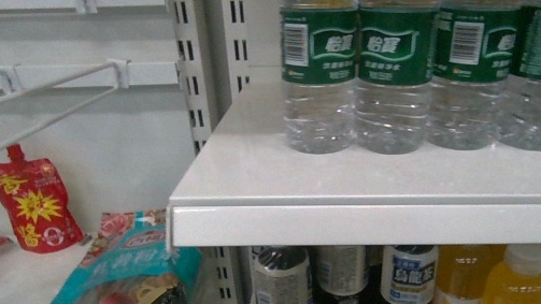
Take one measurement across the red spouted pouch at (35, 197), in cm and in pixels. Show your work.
True size: about 9.1 cm
Endpoints: (8, 212), (62, 184)
Apparent size = sqrt((62 - 8)^2 + (212 - 184)^2) = 61 px
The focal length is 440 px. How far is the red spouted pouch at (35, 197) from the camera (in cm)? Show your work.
Distance = focal length * true size / apparent size = 440 * 9.1 / 61 = 65.6 cm
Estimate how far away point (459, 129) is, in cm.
38.0
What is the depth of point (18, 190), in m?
0.630
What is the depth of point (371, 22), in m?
0.331
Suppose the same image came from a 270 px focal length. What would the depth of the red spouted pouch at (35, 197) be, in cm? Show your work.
Distance = focal length * true size / apparent size = 270 * 9.1 / 61 = 40.3 cm
